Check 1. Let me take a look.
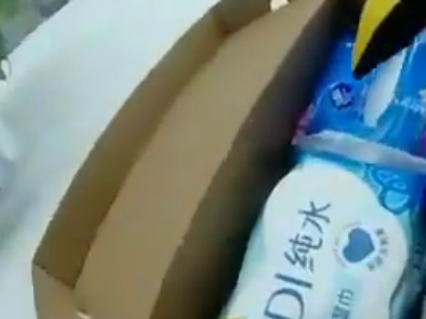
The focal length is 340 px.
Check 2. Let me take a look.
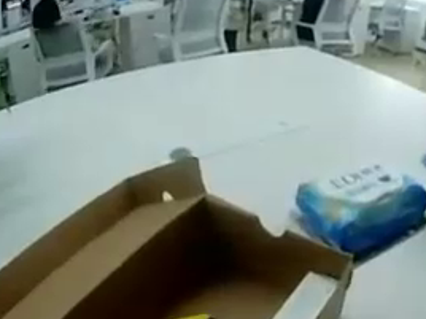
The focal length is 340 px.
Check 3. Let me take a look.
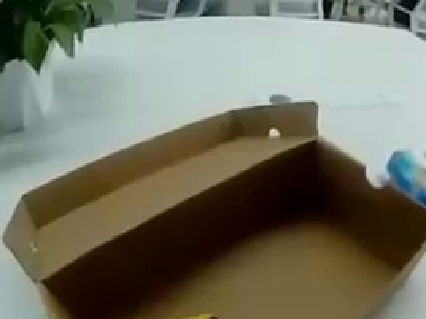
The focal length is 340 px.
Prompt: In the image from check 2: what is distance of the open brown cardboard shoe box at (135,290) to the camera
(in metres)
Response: around 0.275 m

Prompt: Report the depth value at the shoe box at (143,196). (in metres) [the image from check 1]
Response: around 0.219 m

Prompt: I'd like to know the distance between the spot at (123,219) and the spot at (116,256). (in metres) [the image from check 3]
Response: around 0.034 m

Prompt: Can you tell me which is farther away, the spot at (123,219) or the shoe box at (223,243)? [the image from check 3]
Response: the shoe box at (223,243)

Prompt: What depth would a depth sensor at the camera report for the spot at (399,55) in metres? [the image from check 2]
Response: around 4.158 m

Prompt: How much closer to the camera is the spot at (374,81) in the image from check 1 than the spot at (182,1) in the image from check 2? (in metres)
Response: 2.240 m

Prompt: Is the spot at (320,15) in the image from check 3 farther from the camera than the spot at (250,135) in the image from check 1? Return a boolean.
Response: true

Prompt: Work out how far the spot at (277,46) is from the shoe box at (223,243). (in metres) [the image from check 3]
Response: around 0.616 m

